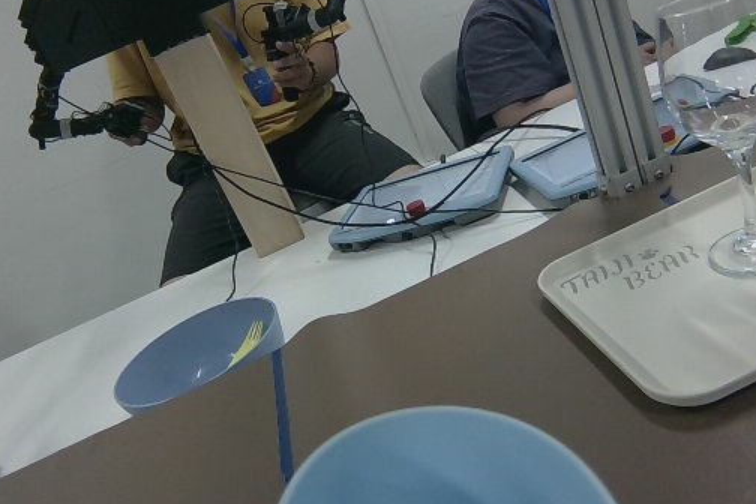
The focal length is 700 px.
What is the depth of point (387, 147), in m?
1.521
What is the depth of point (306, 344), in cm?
67.1
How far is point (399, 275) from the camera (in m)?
0.977
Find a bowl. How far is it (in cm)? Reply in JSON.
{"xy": [192, 353], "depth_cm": 85.3}
